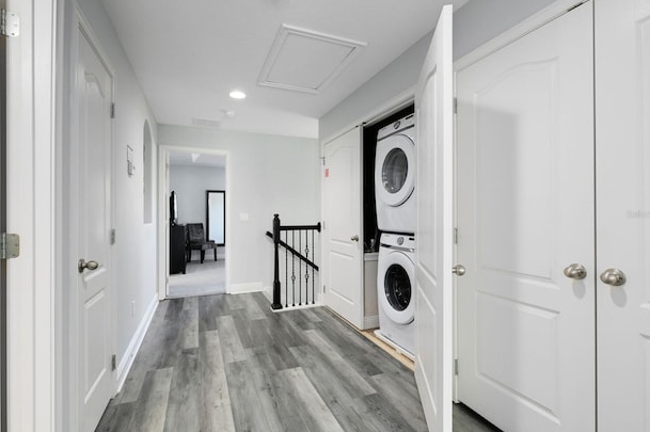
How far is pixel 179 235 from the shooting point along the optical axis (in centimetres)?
587

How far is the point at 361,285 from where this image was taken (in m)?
2.98

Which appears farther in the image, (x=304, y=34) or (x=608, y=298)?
(x=304, y=34)

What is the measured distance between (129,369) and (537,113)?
116 inches

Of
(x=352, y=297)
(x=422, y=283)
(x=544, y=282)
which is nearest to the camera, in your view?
(x=544, y=282)

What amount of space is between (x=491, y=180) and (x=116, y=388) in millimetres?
2514

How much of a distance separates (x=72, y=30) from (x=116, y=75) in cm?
78

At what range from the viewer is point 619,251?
1.12 meters

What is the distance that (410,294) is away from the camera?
8.21 feet

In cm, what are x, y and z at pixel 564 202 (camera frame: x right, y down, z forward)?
(101, -6, 128)

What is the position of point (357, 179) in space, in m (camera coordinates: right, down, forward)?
(0.32, -0.36, 3.01)

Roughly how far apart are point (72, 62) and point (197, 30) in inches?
38.1

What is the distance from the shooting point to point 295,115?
12.3 feet

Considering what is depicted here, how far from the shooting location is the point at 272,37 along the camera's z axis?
6.80 feet

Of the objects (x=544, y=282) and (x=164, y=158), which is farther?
(x=164, y=158)

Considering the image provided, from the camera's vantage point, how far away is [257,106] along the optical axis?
3.39 meters

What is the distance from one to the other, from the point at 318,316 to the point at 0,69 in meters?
3.02

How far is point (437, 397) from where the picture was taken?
1.35 meters

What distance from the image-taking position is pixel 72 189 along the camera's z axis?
123cm

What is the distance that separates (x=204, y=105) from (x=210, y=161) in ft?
12.5

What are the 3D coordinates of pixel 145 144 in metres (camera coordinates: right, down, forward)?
(-2.04, -0.81, 3.43)

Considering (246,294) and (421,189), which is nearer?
(421,189)

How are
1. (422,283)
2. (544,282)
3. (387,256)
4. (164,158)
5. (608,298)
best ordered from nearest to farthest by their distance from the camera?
(608,298), (544,282), (422,283), (387,256), (164,158)
